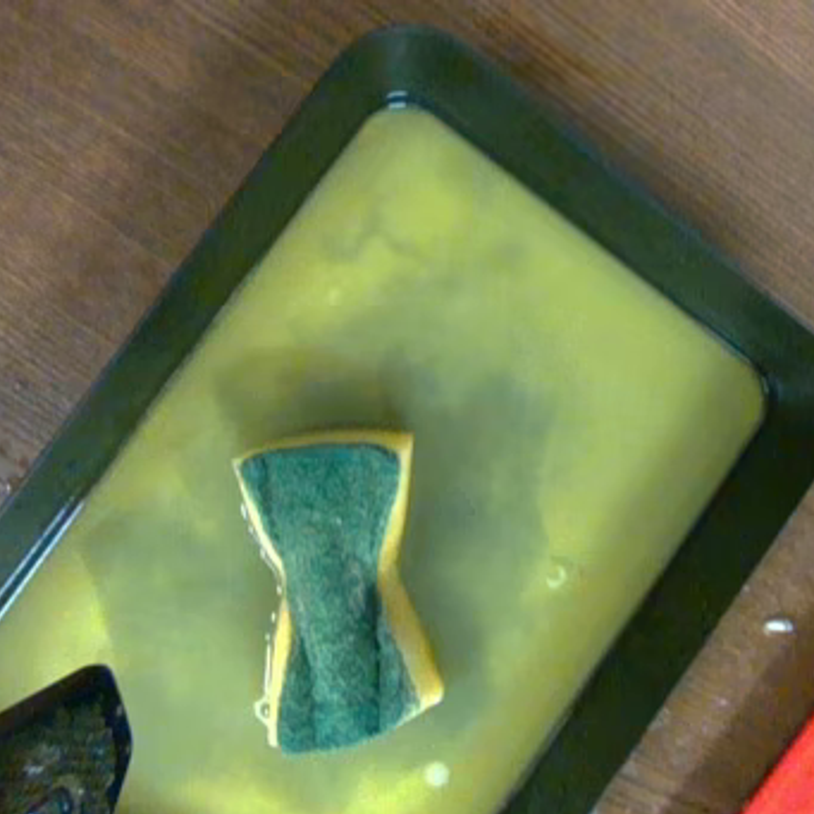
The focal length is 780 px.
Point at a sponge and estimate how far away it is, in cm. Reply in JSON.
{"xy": [354, 679], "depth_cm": 23.1}
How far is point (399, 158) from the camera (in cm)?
25.6
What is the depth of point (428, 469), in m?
0.261
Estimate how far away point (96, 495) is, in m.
0.242
